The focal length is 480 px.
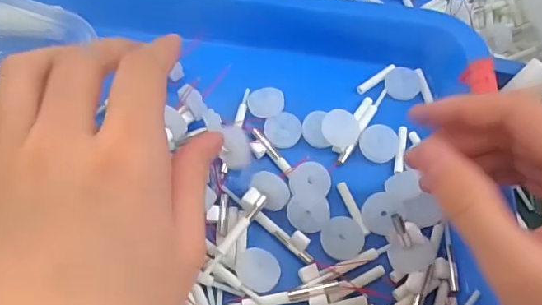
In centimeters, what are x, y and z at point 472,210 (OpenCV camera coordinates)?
(7.1, 2.1, 16.9)

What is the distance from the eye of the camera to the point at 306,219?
0.235 metres

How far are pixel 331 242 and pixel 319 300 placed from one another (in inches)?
1.18

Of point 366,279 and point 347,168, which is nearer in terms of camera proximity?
point 366,279

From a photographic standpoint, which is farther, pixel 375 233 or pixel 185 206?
pixel 375 233

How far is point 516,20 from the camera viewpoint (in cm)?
34.9

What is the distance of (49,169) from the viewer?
137 mm

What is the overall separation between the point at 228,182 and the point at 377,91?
107 mm

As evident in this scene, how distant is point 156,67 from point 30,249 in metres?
0.075

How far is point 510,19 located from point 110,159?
0.325m

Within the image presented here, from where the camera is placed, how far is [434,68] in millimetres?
292

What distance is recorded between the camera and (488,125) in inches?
7.23

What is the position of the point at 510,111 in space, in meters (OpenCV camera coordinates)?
(0.088, -0.015, 0.176)

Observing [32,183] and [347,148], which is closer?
[32,183]

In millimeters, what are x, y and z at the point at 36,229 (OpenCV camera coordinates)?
(-65, 21, 130)

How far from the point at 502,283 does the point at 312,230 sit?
0.095 m

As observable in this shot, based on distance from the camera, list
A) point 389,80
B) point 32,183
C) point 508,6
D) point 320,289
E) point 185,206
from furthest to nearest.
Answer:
point 508,6, point 389,80, point 320,289, point 185,206, point 32,183

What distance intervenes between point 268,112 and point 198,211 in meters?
0.108

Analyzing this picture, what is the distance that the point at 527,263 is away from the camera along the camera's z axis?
0.155 metres

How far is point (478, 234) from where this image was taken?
0.166m

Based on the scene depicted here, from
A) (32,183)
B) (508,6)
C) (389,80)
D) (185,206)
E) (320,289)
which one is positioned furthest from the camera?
(508,6)

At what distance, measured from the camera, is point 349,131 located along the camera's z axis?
265 mm

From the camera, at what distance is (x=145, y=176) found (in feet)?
0.460
